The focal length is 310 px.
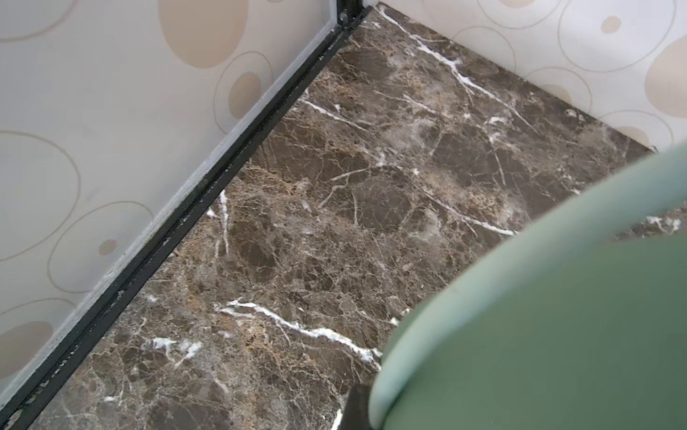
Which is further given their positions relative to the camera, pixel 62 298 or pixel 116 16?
pixel 62 298

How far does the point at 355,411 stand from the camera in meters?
0.074

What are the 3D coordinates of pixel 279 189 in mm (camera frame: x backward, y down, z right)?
(-363, -26, -69)

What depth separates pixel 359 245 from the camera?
338 mm

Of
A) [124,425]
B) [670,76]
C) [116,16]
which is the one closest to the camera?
[116,16]

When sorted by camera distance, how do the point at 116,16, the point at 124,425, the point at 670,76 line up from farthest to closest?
the point at 670,76 > the point at 124,425 > the point at 116,16

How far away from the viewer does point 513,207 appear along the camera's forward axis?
349 mm

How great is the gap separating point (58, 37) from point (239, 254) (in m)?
0.199

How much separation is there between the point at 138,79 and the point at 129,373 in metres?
0.245

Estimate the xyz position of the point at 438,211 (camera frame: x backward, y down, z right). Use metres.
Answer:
(-0.350, -0.003, 0.110)

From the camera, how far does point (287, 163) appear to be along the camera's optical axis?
374mm

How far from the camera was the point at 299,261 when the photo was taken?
0.334 m

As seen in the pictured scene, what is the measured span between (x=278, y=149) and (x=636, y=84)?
431mm

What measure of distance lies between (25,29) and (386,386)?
29.7cm

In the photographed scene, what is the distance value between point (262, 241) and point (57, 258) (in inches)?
7.01

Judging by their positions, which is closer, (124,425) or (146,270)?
(124,425)

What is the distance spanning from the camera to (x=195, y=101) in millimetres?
365

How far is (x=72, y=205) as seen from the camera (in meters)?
0.307

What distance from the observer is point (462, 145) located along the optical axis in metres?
0.378

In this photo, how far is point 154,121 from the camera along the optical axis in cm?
33.3

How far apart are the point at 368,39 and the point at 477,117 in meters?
0.180

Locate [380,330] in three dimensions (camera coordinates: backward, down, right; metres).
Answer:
(-0.308, 0.108, 0.038)

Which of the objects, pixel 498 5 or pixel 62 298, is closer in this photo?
pixel 62 298
